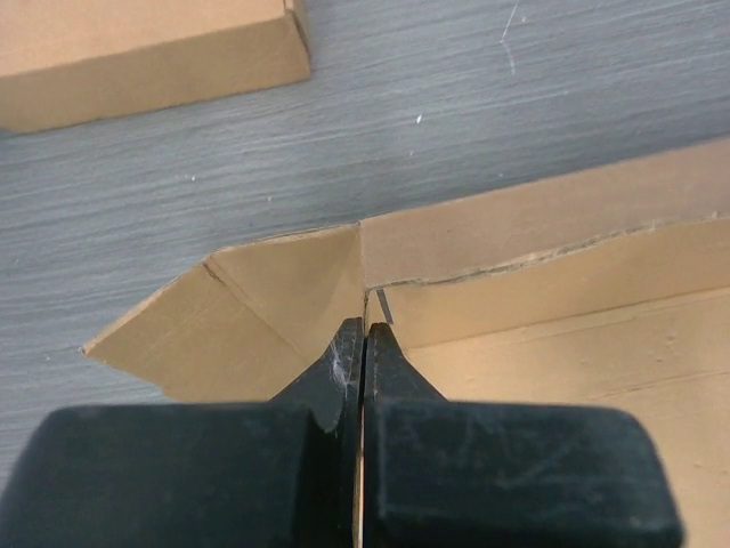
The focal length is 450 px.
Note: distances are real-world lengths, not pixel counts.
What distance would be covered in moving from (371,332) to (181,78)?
29.5cm

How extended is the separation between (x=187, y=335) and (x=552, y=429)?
0.170 meters

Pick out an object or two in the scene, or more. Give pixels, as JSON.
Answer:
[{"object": "box", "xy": [536, 228]}]

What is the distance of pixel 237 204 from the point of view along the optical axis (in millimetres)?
351

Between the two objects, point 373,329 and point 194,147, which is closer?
point 373,329

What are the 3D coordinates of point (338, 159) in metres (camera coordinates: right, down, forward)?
(-0.021, -0.090, 0.347)

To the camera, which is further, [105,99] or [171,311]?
[105,99]

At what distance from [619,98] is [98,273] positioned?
42.7cm

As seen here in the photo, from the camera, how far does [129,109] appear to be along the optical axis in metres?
0.358

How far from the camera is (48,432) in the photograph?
0.034 metres

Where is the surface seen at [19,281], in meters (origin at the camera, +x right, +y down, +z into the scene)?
(-0.285, 0.004, 0.364)

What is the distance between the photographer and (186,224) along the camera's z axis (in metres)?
0.354

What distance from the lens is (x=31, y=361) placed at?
35.8cm

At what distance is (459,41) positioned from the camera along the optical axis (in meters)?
0.344

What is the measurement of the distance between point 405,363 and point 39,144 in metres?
0.411

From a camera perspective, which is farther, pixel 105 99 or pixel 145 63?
pixel 105 99

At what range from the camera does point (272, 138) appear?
353 mm

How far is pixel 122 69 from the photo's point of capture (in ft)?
1.039
